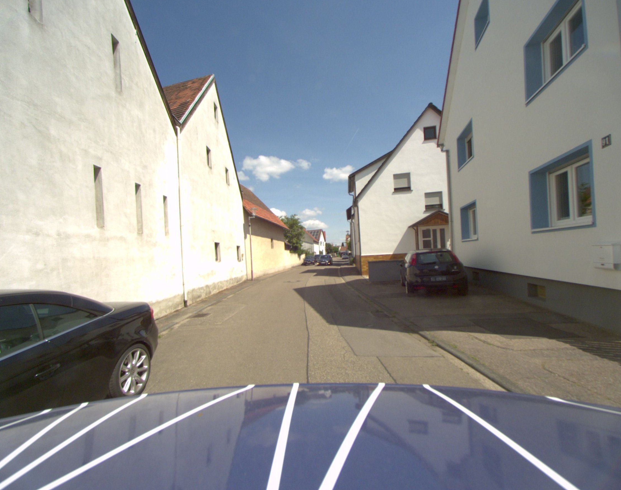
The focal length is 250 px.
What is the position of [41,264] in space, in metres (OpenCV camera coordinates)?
(-4.26, 0.32, 3.73)

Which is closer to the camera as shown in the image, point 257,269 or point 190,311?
point 190,311

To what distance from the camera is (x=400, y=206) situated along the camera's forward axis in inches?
644

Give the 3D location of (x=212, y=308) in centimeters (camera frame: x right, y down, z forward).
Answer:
(-359, 229, 887)

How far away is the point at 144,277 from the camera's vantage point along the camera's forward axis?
617 cm

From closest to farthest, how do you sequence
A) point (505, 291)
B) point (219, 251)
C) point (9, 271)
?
point (9, 271) < point (505, 291) < point (219, 251)

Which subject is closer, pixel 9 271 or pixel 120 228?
pixel 9 271

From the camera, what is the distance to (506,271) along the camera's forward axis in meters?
7.27

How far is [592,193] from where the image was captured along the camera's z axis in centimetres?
436

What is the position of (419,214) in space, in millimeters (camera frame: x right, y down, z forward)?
(6635, -1840, 16167)

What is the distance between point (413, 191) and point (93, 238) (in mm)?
15956

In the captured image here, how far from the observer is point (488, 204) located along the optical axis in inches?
321

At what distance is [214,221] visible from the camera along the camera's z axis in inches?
453

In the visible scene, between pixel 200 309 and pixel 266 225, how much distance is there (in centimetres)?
1451

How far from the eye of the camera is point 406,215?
1629 cm

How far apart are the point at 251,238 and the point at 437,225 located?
1213cm

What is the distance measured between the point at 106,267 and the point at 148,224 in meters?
1.82

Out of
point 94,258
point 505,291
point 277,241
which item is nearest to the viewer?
point 94,258

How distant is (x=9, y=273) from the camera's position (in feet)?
10.8

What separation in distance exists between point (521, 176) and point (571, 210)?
1356 millimetres

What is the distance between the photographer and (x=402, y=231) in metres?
16.3

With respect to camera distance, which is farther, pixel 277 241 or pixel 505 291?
pixel 277 241

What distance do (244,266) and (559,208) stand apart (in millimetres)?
14686
